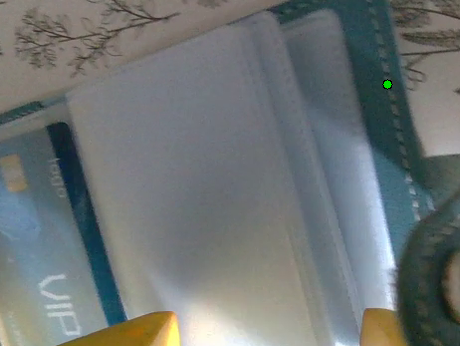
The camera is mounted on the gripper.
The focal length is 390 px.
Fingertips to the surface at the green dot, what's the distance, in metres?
0.063 metres

